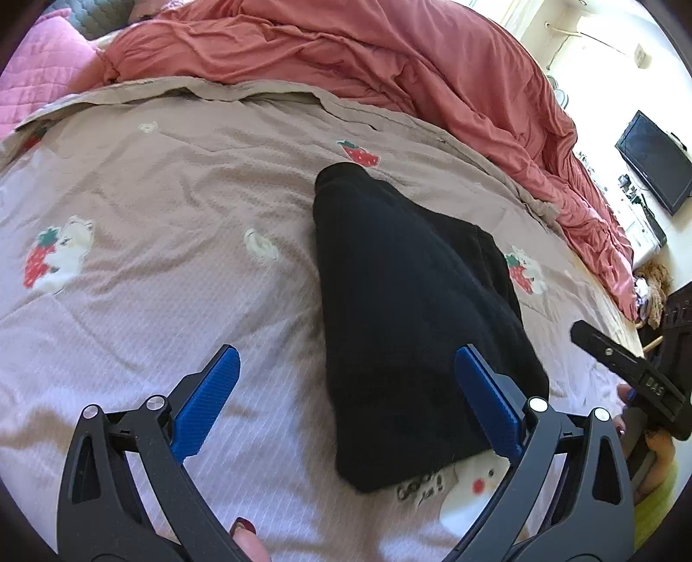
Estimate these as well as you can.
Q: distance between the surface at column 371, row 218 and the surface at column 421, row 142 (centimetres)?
35.5 cm
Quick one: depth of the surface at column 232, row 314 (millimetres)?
168 mm
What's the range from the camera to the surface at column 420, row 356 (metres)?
0.138 m
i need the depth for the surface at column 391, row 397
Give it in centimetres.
13.0 cm
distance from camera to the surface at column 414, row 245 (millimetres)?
183 mm
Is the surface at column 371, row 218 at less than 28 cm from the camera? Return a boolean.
true
